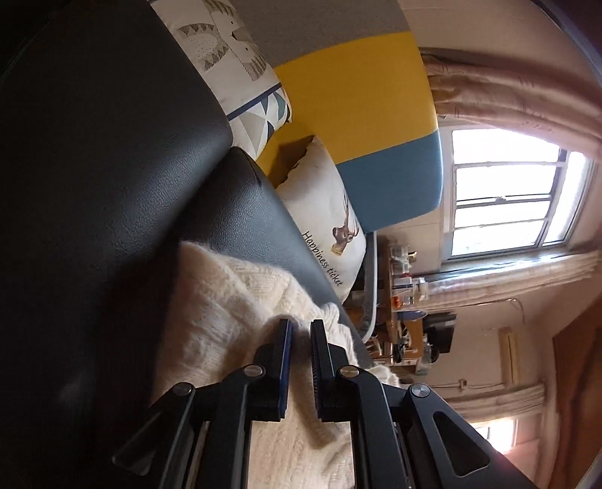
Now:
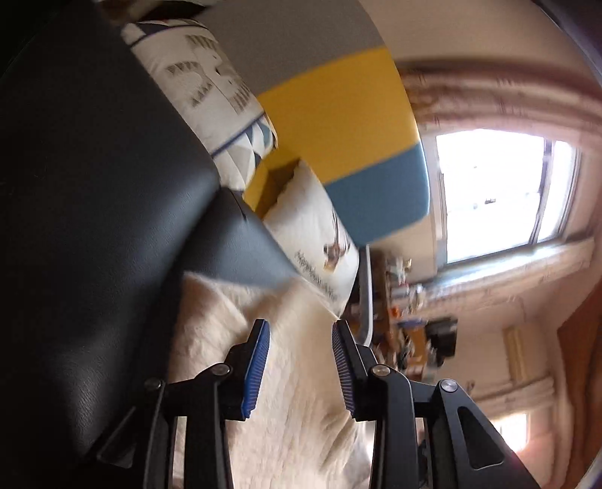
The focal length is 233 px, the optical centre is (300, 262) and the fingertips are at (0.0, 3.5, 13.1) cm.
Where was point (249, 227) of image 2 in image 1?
[263, 195]
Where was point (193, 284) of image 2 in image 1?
[194, 258]
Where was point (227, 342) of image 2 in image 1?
[235, 334]
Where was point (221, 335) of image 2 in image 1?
[227, 326]
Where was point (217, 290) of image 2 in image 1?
[224, 268]
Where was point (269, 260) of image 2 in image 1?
[282, 235]
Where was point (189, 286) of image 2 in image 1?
[188, 261]
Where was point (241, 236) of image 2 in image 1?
[254, 204]
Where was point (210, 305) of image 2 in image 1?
[215, 287]
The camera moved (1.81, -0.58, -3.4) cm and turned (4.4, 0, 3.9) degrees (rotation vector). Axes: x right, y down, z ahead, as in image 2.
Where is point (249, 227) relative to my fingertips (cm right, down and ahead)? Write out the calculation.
Match in image 1: (263, 195)
Lens distortion: small
With the camera's turn undone = (263, 195) rotated by (-4.4, 0, -3.9) degrees = (260, 217)
Shift in x = 260 - 249 = 11 px
Pixels from centre = 260 - 300 = -40 px
Depth = (focal length * move right - pixels from centre * move ahead) / shift = (233 * 1.81 - (-40) * (-3.4)) / 11 = (421.73 - 136) / 11 = 285.73 / 11 = 26.0 cm
Right of the camera ~ -5.8 cm
Down from the camera ~ -4.1 cm
Offset = (right, down, depth) - fingertips = (-5.8, -4.1, 26.0) - (0.0, 3.5, 13.1) = (-5.8, -7.6, 12.9) cm
Would closing now pinch that exact spot? no
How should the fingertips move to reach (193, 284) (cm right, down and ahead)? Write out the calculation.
Match in image 1: (194, 258)
Lens distortion: small
With the camera's turn undone = (194, 258) rotated by (-4.4, 0, -3.9) degrees = (194, 283)
Shift in x = 194 - 193 = 1 px, too small to triangulate
Depth ~ 13.6 cm
Right of the camera ~ -6.8 cm
Down from the camera ~ 1.4 cm
Offset = (right, down, depth) - fingertips = (-6.8, 1.4, 13.6) - (0.0, 3.5, 13.1) = (-6.8, -2.1, 0.5) cm
Would closing now pinch that exact spot? no
